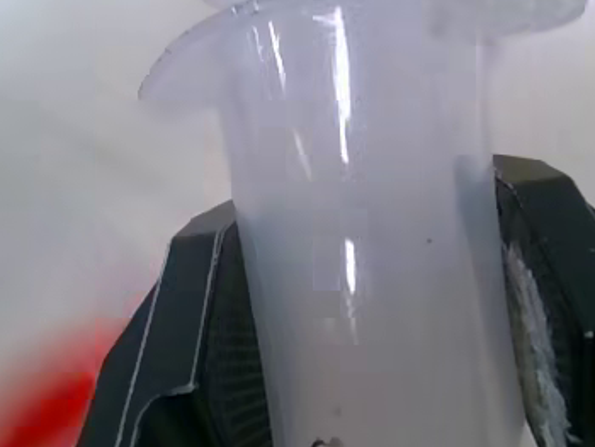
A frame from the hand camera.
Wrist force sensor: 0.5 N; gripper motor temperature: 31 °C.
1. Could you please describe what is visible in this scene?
A translucent, whitish plastic cylinder with a flared rim sits in the middle of the view, with a dark gripper finger on either side of it. The background is pale and out of focus. There is a blurry red area in the lower left corner.
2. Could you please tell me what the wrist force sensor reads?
It reads 0.5 N.
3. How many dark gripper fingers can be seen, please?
Two dark gripper fingers can be seen.
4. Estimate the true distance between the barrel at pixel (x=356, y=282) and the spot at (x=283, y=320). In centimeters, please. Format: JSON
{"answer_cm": 1.1}
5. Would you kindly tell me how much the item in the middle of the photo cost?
I'm sorry, but I can't tell its price from the photo.
